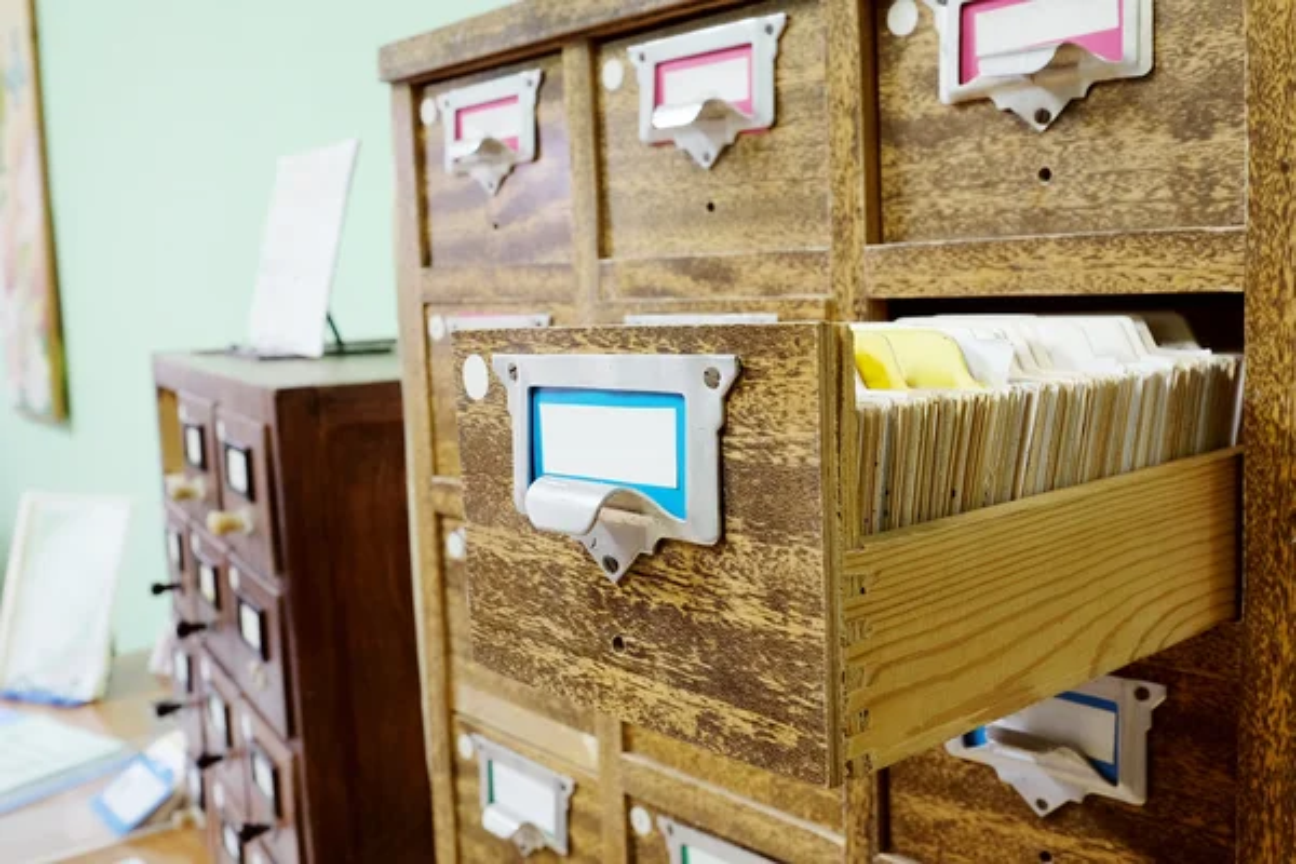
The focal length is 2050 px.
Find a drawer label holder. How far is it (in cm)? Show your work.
Location: (618, 448)
Edges: (508, 405), (718, 487)
Size in the image = √((718 − 508)² + (487 − 405)²) = 225 px
True size ≈ 8.4 cm
Distance from the camera = focal length × true size / size in the image = 2050 × 8.4 / 225 = 76.5 cm
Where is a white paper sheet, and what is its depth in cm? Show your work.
Location: (301, 251)
Edges: (279, 353), (325, 147)
Size in the image = √((325 − 279)² + (353 − 147)²) = 211 px
True size ≈ 17.2 cm
Distance from the camera = focal length × true size / size in the image = 2050 × 17.2 / 211 = 167.1 cm
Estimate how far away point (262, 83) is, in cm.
223.1
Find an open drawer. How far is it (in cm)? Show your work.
Location: (793, 551)
Edges: (469, 493), (1227, 616)
Size in the image = √((1227 − 469)² + (616 − 493)²) = 768 px
True size ≈ 28.1 cm
Distance from the camera = focal length × true size / size in the image = 2050 × 28.1 / 768 = 75.0 cm
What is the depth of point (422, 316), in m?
1.303
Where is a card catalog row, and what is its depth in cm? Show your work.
Location: (1027, 409)
Edges: (862, 430), (1238, 379)
Size in the image = √((1238 − 862)² + (430 − 379)²) = 379 px
True size ≈ 15.0 cm
Distance from the camera = focal length × true size / size in the image = 2050 × 15.0 / 379 = 81.1 cm
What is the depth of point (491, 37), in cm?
116.9
